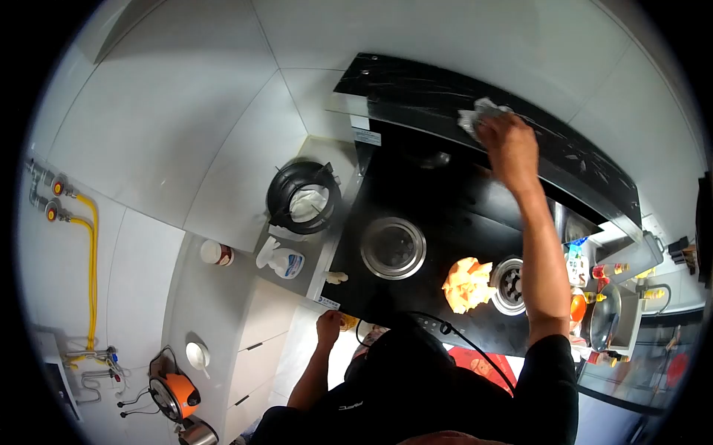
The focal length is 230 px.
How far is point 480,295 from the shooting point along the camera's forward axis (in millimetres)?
712

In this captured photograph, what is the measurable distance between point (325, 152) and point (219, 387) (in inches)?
47.14

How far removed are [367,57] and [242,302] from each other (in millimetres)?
912

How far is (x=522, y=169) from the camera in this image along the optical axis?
26.4 cm

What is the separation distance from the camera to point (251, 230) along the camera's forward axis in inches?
28.08

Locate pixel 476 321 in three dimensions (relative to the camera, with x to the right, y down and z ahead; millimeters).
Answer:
(394, 329, 709)

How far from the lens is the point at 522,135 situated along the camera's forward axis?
254mm

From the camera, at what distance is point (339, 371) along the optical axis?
65.2 cm

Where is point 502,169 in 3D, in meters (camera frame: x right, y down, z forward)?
(0.200, -0.090, 0.287)

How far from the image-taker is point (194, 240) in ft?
2.597

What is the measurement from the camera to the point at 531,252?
0.962 feet

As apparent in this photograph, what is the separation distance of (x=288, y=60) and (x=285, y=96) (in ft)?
0.424

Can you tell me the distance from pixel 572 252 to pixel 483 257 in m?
0.446

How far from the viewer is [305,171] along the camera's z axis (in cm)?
77.7

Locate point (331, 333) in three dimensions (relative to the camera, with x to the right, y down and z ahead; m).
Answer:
(-0.104, 0.305, 0.616)

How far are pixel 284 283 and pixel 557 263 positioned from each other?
2.658 feet

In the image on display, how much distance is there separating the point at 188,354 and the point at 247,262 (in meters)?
0.572

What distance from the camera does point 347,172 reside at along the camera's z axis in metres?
0.860
